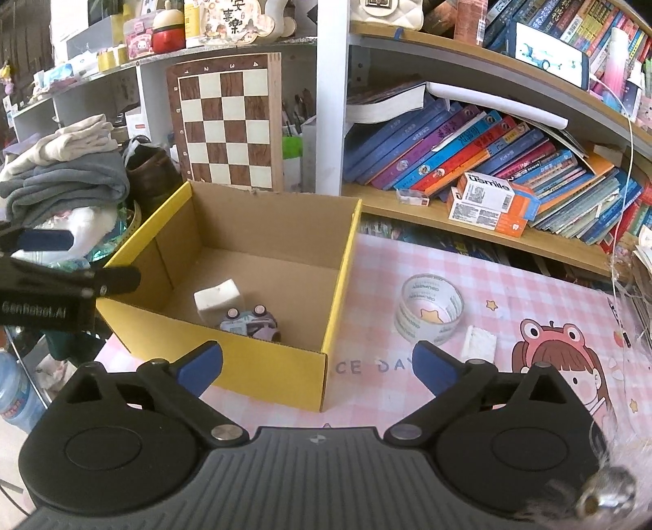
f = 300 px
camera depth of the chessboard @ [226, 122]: 331 millimetres
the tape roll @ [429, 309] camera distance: 383 millimetres
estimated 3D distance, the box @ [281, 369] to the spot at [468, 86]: 623 millimetres
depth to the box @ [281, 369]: 226 millimetres
